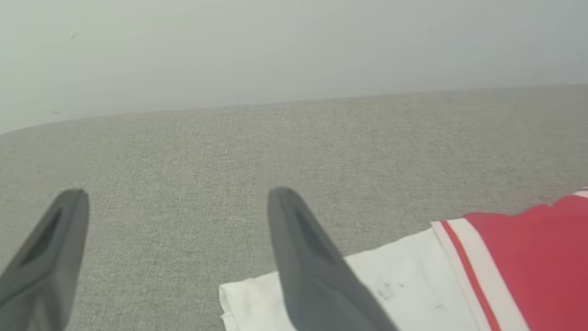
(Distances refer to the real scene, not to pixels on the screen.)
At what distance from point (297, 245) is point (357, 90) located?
22.20 inches

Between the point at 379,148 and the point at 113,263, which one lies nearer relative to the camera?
the point at 113,263

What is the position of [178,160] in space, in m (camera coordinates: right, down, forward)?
(-0.093, -0.004, 0.356)

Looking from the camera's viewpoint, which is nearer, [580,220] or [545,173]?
[580,220]

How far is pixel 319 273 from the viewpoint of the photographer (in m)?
0.083

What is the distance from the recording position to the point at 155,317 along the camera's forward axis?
8.87 inches

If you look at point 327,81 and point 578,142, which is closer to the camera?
point 578,142

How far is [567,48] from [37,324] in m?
0.680

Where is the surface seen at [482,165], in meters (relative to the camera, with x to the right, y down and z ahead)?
(0.121, 0.001, 0.333)

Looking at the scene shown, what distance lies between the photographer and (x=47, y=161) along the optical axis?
375mm

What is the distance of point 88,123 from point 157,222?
0.716 ft

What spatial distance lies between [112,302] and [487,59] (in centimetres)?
55.0

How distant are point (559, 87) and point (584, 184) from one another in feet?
0.551

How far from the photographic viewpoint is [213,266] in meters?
0.255

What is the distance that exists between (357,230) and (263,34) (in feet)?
1.252

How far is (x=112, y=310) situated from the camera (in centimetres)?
22.9

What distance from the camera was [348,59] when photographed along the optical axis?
2.010 ft

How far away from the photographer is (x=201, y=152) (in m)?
0.365

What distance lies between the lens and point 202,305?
0.761 ft

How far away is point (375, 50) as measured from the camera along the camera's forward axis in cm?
60.9

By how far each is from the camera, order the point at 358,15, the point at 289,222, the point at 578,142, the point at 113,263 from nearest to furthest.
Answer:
1. the point at 289,222
2. the point at 113,263
3. the point at 578,142
4. the point at 358,15

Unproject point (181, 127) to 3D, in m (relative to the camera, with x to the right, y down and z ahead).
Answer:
(-0.104, -0.035, 0.413)

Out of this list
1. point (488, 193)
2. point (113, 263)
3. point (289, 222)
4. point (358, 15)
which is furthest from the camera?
point (358, 15)
